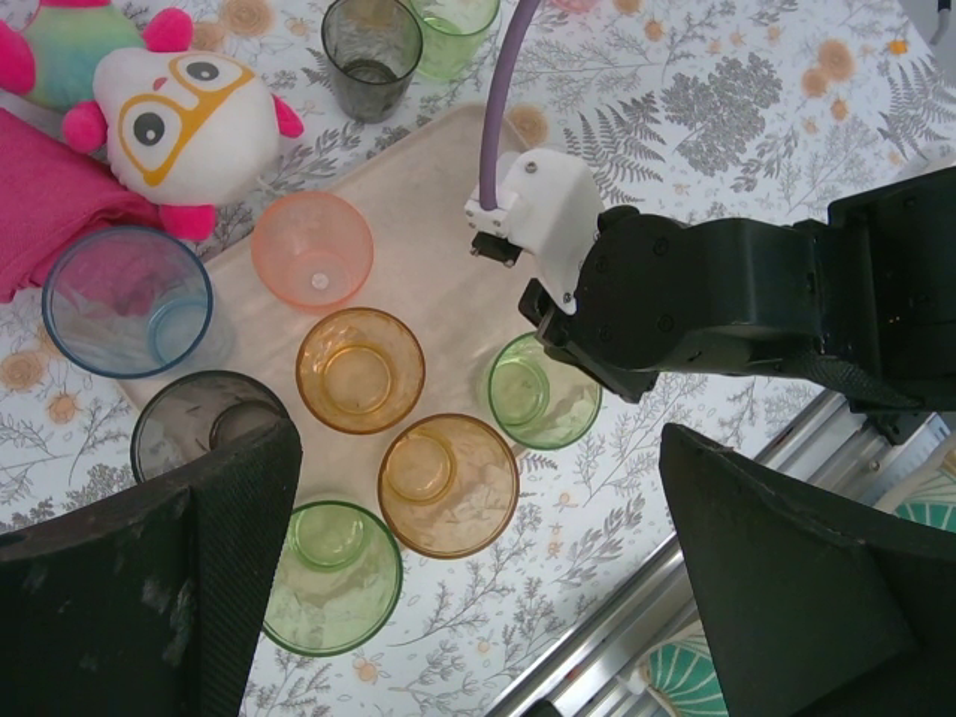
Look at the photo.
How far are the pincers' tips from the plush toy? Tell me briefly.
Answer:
34.7 cm.
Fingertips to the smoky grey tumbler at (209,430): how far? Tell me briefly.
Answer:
About 34.5 cm straight-line.
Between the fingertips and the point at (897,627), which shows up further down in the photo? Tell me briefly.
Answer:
In the photo, the point at (897,627) appears further down.
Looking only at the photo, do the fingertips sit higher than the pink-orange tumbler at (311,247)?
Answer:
No.
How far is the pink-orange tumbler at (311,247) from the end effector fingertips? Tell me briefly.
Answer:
Approximately 35.6 cm.
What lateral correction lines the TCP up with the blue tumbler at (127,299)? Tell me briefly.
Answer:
From here, 24.1 cm left.
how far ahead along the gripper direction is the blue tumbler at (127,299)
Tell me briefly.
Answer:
20.5 cm ahead.
